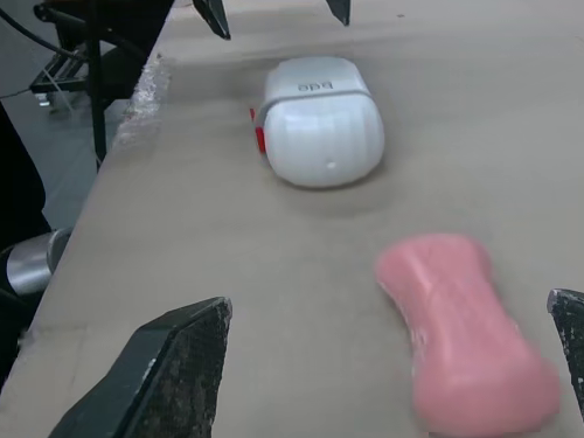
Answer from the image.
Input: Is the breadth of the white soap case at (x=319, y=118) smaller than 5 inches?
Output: Yes.
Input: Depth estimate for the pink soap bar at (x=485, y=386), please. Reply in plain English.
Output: Roughly 5.2 inches from the viewpoint.
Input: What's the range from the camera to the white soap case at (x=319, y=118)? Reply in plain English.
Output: It's 9.1 inches away.
